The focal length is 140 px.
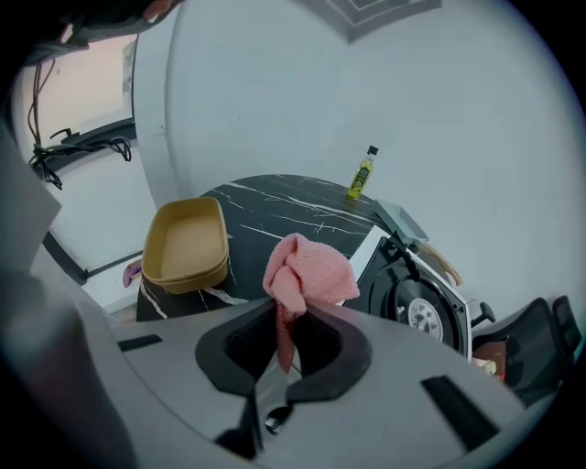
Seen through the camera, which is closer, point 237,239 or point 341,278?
point 341,278

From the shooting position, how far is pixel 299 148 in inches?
31.19

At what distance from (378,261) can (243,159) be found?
27.65 inches

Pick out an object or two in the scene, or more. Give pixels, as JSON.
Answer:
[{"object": "stove", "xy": [414, 303]}]

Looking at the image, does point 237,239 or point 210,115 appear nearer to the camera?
point 237,239

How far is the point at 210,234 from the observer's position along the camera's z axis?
0.231 m

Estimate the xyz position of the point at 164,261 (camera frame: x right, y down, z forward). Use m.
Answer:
(-0.198, 0.047, 0.168)

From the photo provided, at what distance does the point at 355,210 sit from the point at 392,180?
45.6 cm

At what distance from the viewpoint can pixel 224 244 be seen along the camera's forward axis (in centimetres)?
17.2

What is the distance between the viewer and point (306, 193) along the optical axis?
17.71 inches

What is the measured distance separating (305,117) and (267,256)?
83.2 centimetres

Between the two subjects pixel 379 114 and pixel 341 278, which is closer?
pixel 341 278

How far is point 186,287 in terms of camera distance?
0.144 m

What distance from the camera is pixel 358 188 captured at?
0.499m

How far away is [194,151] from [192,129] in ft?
0.296

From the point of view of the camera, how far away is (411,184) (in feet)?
1.905

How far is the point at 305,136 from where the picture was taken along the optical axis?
2.488ft

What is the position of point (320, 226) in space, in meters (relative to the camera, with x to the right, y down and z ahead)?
(0.073, -0.011, 0.335)
